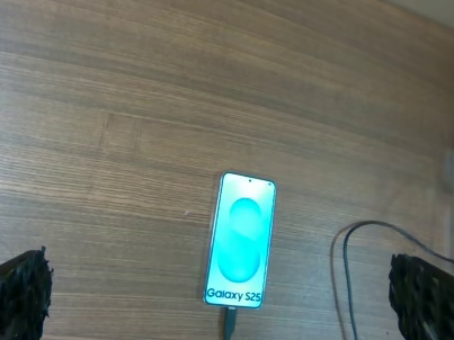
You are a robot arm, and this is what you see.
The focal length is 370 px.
**How long is the phone @ x=234, y=284 please? A rough figure will do.**
roughly 6 inches

